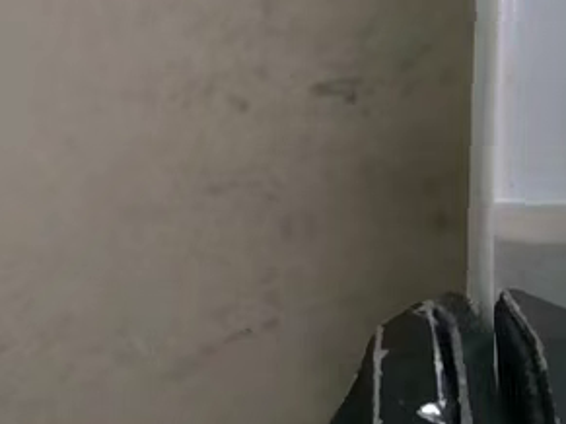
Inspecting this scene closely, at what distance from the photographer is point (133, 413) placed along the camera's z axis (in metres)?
0.11

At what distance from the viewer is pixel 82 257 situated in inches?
4.92

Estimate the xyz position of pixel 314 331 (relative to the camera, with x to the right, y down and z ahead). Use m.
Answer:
(0.005, 0.017, 0.111)

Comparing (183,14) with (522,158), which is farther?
(183,14)

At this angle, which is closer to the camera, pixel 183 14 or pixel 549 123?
pixel 549 123

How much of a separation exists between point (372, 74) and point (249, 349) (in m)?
0.05

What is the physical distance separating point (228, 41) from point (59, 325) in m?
0.05

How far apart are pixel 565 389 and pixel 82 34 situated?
0.346ft

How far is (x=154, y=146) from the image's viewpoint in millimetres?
128

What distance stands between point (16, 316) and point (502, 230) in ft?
0.25

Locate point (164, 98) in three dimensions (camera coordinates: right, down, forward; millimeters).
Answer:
(-19, -19, 131)

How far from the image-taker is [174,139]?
127 mm

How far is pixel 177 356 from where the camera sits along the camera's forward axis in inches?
4.52

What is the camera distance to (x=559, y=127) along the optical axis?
0.10 meters

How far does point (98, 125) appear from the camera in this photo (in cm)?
13.2

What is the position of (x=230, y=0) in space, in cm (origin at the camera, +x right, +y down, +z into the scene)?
(-0.9, -3.6, 13.4)

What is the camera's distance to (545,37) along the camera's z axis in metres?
0.11

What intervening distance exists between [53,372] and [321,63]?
6.3cm

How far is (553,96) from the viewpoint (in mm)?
106
